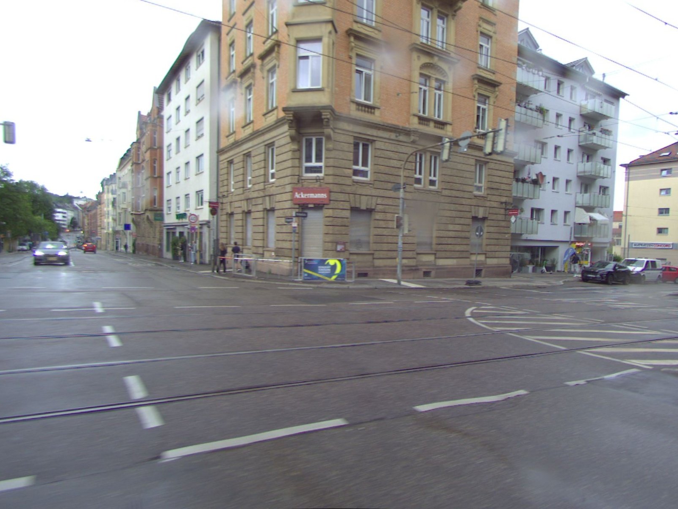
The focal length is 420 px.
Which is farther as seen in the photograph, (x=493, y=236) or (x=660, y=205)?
(x=660, y=205)

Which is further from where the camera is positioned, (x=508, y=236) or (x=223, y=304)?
(x=508, y=236)

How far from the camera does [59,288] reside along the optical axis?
36.7 feet

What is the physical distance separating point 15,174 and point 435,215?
6499 cm

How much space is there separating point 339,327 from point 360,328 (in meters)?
0.39

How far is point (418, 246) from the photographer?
23525mm

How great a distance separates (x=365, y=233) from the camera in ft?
70.2

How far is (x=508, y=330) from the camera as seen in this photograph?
26.1 ft

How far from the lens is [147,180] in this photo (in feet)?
161

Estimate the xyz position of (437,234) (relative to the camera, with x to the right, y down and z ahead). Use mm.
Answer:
(5629, -1095, 23923)

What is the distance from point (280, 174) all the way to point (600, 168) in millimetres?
32974

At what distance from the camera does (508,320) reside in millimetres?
9051

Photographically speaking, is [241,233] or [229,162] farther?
[229,162]

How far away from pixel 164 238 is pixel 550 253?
128 feet

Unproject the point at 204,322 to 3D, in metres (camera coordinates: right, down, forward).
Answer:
(-2.45, 1.18, 7.56)

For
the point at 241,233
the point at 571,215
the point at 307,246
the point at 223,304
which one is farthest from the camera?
the point at 571,215

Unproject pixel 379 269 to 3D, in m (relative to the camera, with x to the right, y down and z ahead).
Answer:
(2.12, 0.77, 21.64)

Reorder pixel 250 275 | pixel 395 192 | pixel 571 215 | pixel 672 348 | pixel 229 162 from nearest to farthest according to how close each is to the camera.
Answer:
pixel 672 348 < pixel 250 275 < pixel 395 192 < pixel 229 162 < pixel 571 215

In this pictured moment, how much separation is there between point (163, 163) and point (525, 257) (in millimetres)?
37375

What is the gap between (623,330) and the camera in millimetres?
8324

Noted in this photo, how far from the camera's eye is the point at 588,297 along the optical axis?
1480cm

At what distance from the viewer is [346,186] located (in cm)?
2028

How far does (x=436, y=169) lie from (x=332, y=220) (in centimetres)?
773
